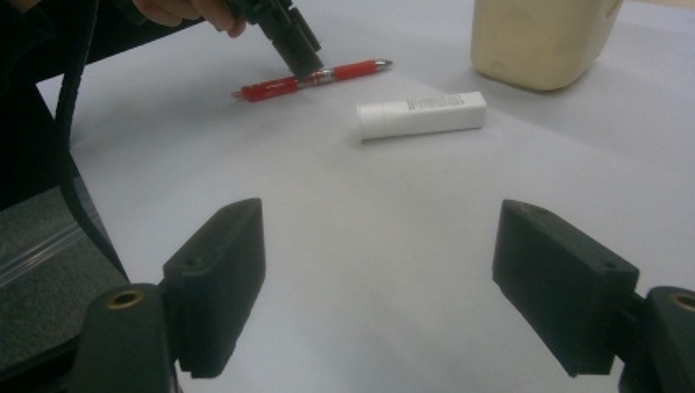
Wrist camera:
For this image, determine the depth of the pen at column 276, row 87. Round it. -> 32 cm.
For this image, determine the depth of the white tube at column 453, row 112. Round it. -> 24 cm.
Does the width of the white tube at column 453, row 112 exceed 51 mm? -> No.
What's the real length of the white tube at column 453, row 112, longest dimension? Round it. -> 9 cm.
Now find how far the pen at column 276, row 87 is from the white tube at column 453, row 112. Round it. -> 16 cm.
